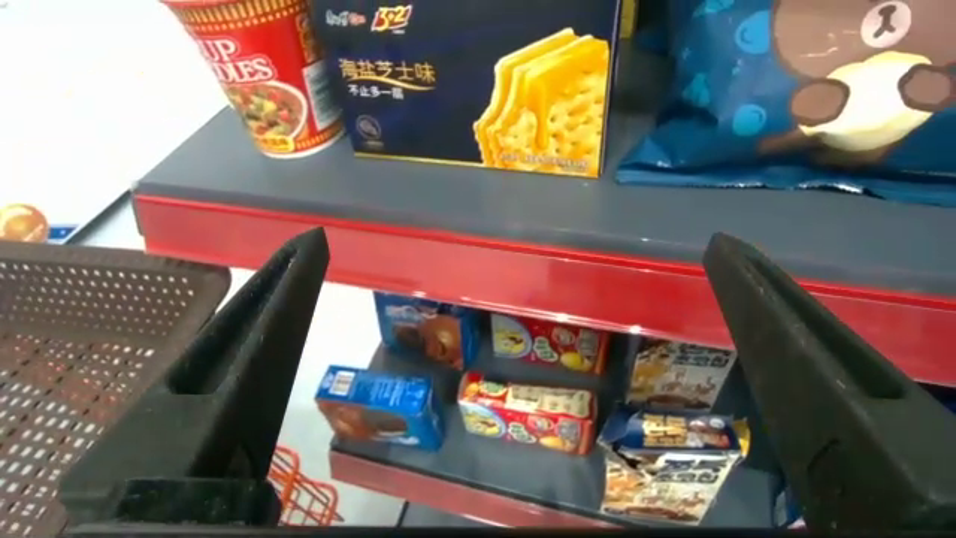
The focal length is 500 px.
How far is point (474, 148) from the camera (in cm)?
29.7
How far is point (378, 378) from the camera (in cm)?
58.2
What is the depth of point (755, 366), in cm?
10.4
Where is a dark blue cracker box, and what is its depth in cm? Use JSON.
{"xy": [377, 405], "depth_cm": 56.2}
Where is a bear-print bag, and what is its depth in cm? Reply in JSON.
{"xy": [814, 87], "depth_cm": 22.6}
